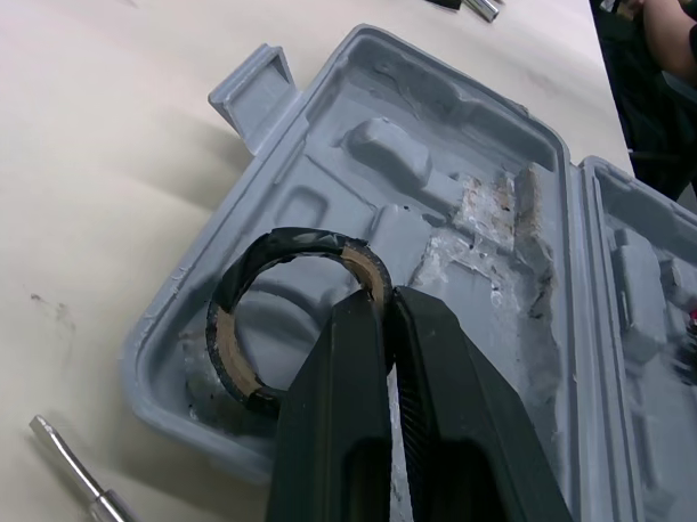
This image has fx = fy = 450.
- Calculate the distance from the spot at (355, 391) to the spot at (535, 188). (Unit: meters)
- I get 0.159 meters.
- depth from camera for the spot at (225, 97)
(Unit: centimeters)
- That's 11.9 centimeters.
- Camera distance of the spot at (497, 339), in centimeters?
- Roughly 15.3 centimeters from the viewpoint.
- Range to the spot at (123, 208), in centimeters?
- About 14.2 centimeters.
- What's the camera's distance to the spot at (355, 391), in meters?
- 0.064 meters.
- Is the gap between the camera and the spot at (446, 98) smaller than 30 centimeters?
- yes
